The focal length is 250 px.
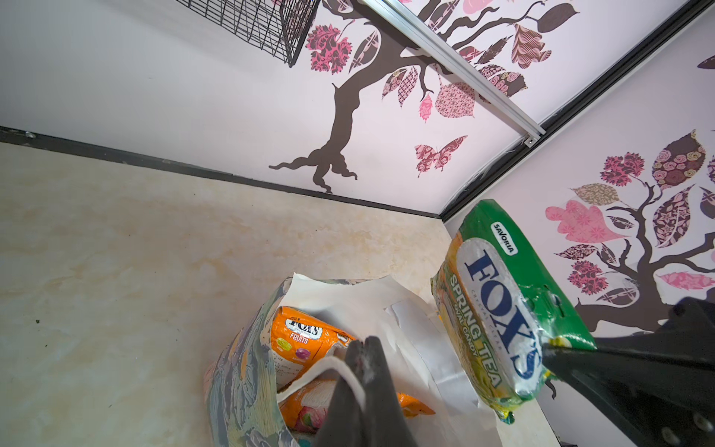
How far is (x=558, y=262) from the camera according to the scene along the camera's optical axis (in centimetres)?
75.1

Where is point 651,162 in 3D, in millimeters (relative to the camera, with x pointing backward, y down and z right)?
(-627, -119, 729)

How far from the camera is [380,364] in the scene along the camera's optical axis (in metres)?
0.08

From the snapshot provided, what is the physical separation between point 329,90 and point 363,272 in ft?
1.28

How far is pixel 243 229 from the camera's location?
19.49 inches

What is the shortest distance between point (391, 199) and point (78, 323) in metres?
0.75

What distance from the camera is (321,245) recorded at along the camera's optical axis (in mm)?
584

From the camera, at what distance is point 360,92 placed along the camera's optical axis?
1.775 feet

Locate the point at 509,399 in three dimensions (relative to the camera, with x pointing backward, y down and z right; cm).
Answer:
(-15.8, 11.0, 9.3)

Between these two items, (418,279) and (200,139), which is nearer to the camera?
(200,139)

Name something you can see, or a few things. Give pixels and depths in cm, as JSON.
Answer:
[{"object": "green snack packet", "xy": [499, 302], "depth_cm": 16.5}]

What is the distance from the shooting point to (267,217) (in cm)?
54.4

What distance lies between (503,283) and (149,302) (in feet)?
1.45

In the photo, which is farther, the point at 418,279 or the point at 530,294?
the point at 418,279

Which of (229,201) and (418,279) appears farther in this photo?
(418,279)

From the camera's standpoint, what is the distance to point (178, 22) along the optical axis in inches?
14.24

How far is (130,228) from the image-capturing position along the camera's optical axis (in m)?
0.39

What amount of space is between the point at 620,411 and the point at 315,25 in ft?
1.77
